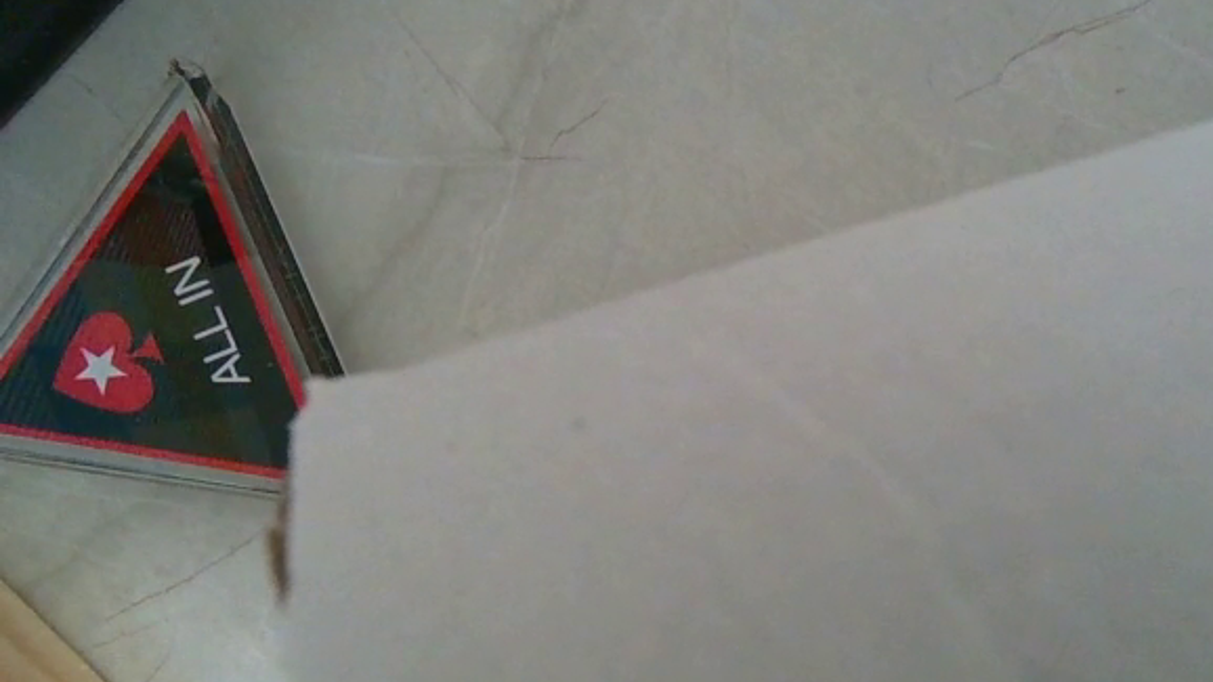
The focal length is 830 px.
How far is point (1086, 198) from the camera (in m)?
0.118
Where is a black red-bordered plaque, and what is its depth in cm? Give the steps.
Location: (160, 353)
Edge pixels: (70, 242), (301, 398)
Size in pixels = √((301 - 70)² + (398 - 242)²) = 279 px
True size ≈ 4.1 cm
Distance from the camera = focal length × true size / size in pixels = 830 × 4.1 / 279 = 12.2 cm
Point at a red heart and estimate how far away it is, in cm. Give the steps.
Location: (99, 374)
Edge pixels: (67, 345), (149, 378)
Size in pixels = √((149 - 67)² + (378 - 345)²) = 88 px
True size ≈ 1.3 cm
Distance from the camera = focal length × true size / size in pixels = 830 × 1.3 / 88 = 12.3 cm
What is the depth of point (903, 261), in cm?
11.7
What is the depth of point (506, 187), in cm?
12.3
